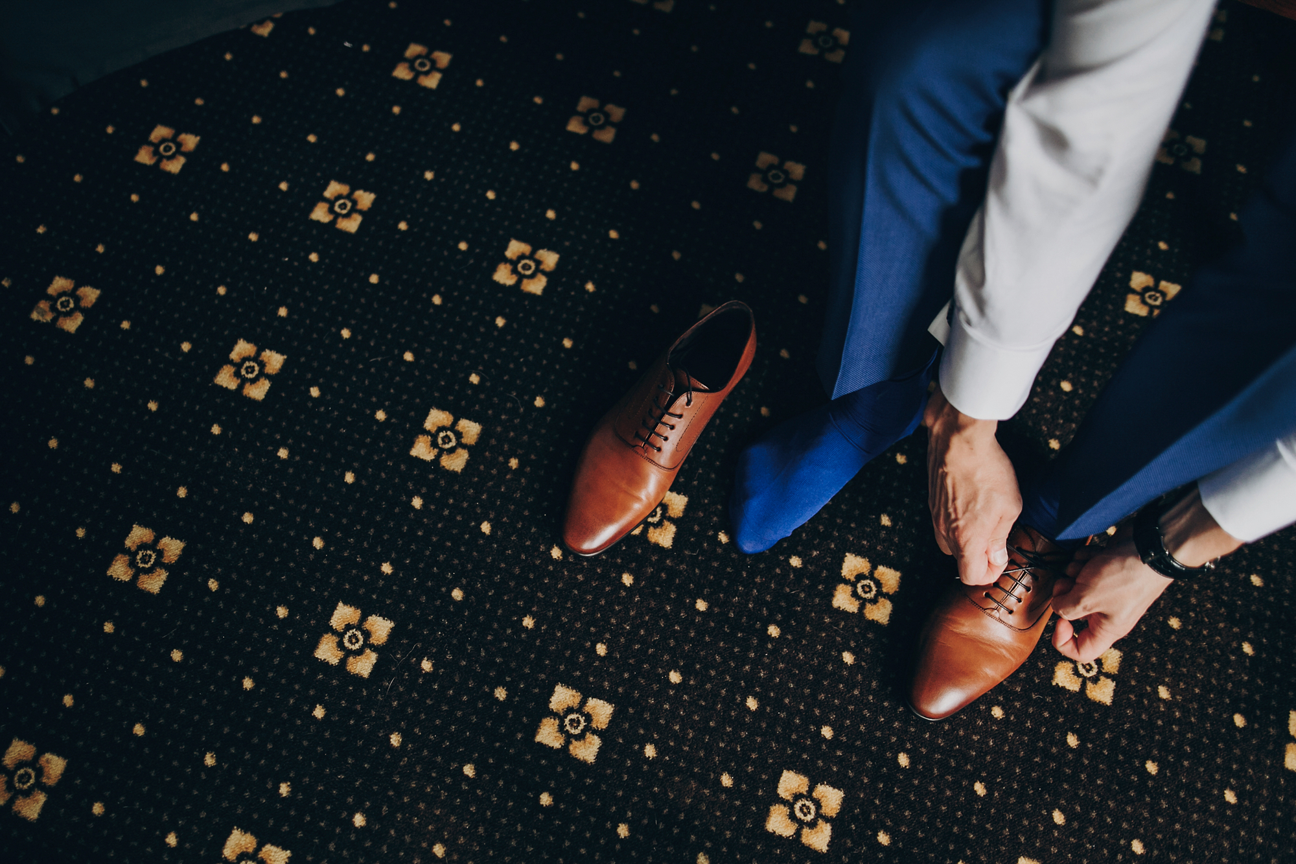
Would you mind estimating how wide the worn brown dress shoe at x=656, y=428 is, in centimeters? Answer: The worn brown dress shoe at x=656, y=428 is approximately 9.2cm in width.
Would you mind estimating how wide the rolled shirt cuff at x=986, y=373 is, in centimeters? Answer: The rolled shirt cuff at x=986, y=373 is approximately 7.3cm in width.
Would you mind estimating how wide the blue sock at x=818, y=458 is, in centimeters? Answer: The blue sock at x=818, y=458 is approximately 8.6cm in width.
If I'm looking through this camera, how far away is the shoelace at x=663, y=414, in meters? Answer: Along the camera's viewing axis, the shoelace at x=663, y=414 is 0.850m out.
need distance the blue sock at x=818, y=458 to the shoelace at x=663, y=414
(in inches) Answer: The distance from the blue sock at x=818, y=458 to the shoelace at x=663, y=414 is 6.5in.
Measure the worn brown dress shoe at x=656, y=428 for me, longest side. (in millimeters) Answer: The estimated length of the worn brown dress shoe at x=656, y=428 is 316mm.
